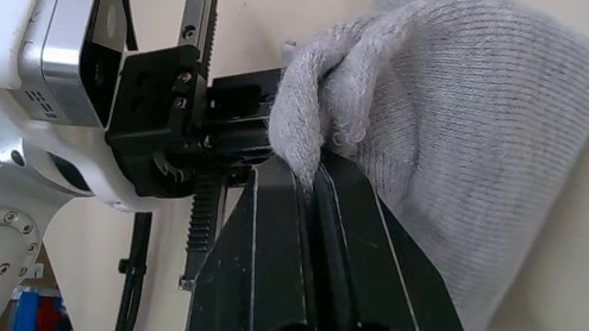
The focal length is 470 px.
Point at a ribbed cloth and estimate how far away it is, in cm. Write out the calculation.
Position in the image: (463, 100)
Edge pixels: (292, 61), (554, 200)
Apparent size = √((554 - 292)² + (200 - 61)²) = 297 px
True size ≈ 6.2 cm
Depth = focal length · true size / apparent size = 470 · 6.2 / 297 = 9.8 cm
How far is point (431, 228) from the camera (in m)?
0.099
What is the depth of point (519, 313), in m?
0.110
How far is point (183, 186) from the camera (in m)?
0.182
